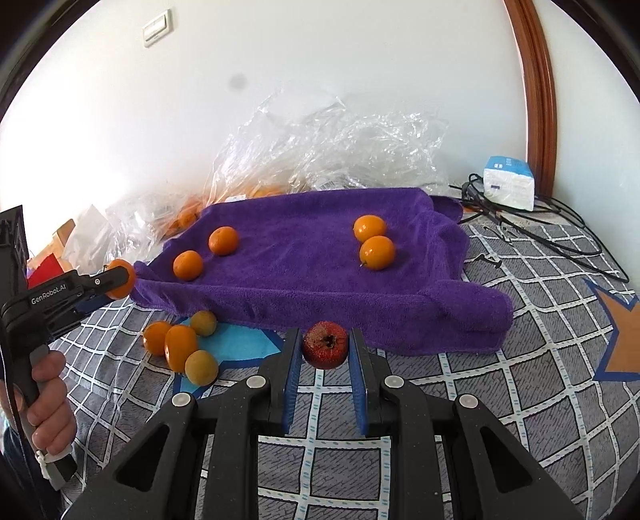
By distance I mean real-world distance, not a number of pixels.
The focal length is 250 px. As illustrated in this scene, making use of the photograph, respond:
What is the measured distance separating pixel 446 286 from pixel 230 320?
17.4 centimetres

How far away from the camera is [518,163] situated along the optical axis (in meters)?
0.304

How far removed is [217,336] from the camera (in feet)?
0.654

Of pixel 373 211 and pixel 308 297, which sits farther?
pixel 373 211

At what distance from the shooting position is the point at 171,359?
0.533 ft

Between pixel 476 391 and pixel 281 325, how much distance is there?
0.150 meters

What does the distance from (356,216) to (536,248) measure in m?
0.239

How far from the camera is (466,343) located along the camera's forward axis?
0.460ft

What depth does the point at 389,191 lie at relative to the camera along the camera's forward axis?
0.301 metres

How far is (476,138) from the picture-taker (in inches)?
14.85

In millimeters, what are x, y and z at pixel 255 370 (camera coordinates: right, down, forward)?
(-51, 72, 167)

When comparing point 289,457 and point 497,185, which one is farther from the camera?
point 497,185

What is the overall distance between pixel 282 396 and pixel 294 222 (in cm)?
29.2

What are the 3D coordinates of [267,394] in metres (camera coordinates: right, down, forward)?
(-0.019, 0.041, 0.074)

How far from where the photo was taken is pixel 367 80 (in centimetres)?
34.8

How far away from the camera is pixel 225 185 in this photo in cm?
42.3

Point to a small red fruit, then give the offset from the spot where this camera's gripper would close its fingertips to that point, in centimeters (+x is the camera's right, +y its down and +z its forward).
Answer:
(325, 345), offset (-0.1, -0.4, -2.3)

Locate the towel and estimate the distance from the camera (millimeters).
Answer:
(304,264), 255 millimeters

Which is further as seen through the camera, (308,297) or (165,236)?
(165,236)

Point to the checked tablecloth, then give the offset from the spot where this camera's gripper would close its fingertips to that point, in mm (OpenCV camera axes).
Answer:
(500,384), offset (111, 35, -14)
